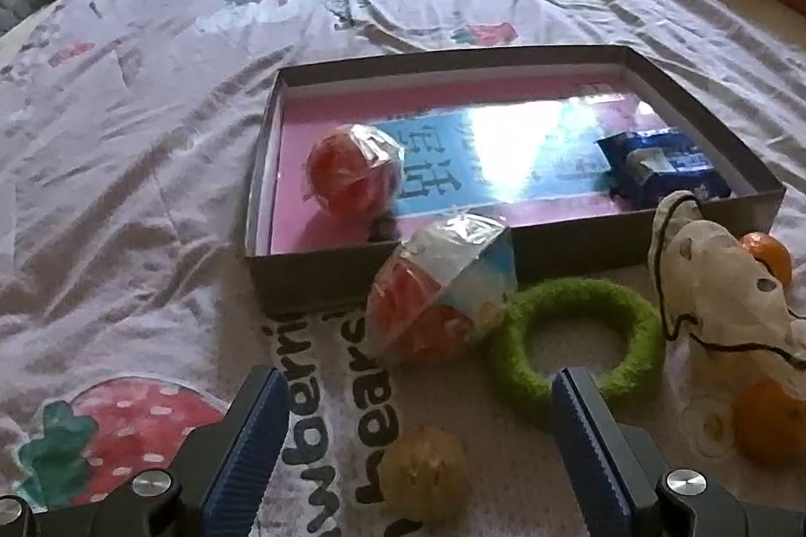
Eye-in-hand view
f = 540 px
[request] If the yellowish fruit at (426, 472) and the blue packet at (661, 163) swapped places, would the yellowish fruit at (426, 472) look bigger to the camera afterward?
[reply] no
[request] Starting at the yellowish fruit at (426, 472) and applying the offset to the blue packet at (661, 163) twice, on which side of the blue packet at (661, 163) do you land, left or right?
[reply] right
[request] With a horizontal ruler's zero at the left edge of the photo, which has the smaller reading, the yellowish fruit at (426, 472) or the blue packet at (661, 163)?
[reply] the yellowish fruit
